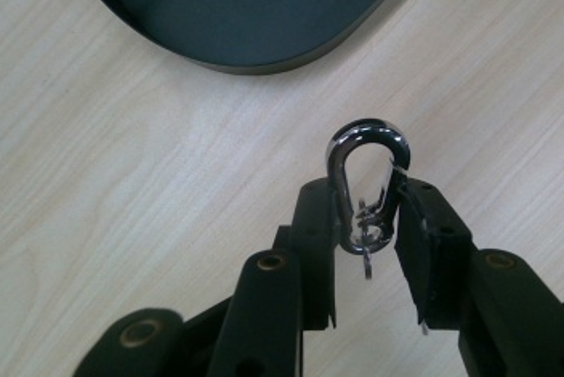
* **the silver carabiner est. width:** 1.9 cm
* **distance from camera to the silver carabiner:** 11.0 cm
